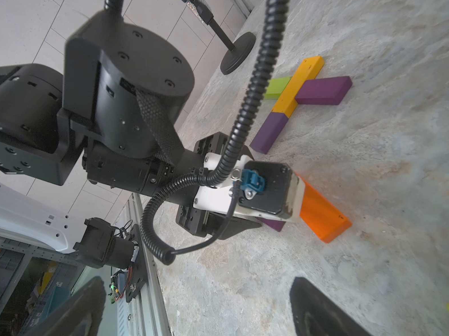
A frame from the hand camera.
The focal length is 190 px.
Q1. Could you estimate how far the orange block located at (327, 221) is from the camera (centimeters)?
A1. 18.1 cm

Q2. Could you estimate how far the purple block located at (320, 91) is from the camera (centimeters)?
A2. 25.4 cm

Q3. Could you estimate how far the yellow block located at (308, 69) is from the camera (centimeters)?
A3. 28.8 cm

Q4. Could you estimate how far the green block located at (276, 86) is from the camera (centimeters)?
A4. 33.2 cm

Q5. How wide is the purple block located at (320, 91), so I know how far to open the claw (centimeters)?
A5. 3.5 cm

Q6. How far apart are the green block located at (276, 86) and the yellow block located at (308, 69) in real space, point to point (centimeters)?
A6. 5.3 cm

